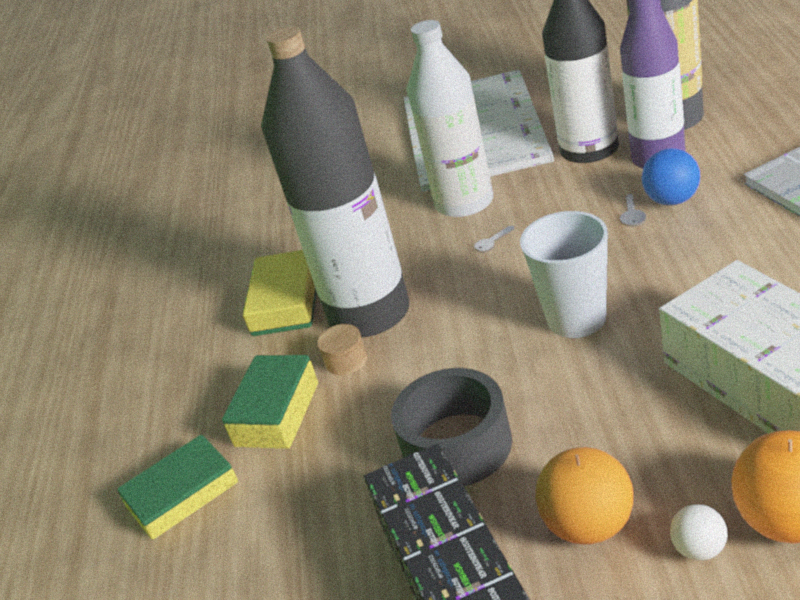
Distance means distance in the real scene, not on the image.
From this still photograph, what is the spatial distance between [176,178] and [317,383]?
1.691 ft

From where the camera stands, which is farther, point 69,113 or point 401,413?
point 69,113

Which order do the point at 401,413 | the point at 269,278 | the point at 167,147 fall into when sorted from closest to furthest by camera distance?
the point at 401,413
the point at 269,278
the point at 167,147

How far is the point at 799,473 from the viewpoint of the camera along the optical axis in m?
0.744

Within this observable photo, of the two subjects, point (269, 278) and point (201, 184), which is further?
point (201, 184)

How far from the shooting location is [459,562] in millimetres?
757

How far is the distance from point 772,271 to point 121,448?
2.110ft

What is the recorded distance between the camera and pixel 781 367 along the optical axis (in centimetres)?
83.5

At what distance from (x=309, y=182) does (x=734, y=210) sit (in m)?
0.449

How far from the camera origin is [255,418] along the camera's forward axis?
968 mm

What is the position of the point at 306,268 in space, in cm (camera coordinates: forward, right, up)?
(114.8, -9.9, 3.4)

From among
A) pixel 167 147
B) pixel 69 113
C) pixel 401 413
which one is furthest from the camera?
pixel 69 113

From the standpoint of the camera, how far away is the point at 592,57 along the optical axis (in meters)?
1.167

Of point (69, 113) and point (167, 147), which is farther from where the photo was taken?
point (69, 113)

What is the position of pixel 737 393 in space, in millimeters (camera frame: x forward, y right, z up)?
(881, 275, -76)

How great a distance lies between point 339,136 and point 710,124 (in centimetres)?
51.1

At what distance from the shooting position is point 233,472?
3.127 ft

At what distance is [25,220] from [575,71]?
29.71 inches

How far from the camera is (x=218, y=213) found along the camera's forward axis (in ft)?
4.404

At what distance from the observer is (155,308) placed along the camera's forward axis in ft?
3.965

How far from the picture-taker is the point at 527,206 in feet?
3.945

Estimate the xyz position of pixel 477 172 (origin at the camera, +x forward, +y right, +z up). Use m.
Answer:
(1.191, 0.086, 0.141)

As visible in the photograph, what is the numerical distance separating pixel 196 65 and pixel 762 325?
1.122 metres
